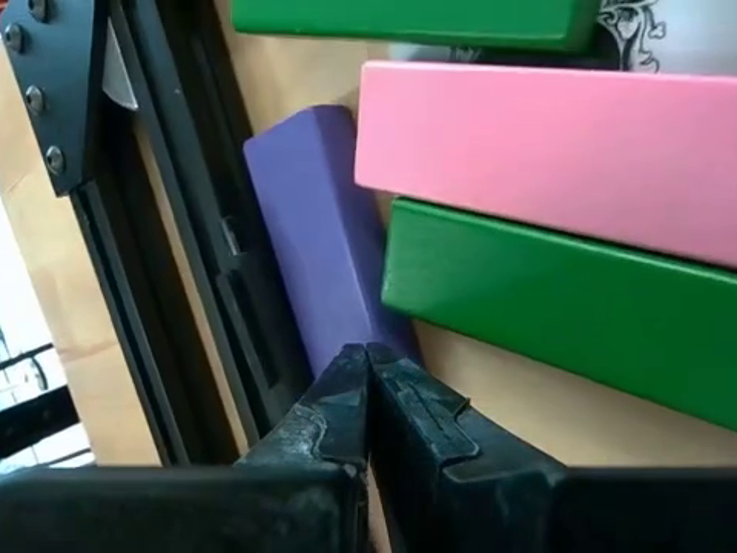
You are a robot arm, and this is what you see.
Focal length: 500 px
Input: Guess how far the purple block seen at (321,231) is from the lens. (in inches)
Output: The depth is 4.5 in.
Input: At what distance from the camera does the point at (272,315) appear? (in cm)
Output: Approximately 12.2 cm.
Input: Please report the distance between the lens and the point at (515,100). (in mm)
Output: Close to 81 mm.
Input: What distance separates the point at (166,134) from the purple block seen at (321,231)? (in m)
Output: ~0.053 m
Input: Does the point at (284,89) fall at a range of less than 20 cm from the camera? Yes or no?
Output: yes
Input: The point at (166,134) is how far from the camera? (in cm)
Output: The point at (166,134) sits about 12.8 cm away.
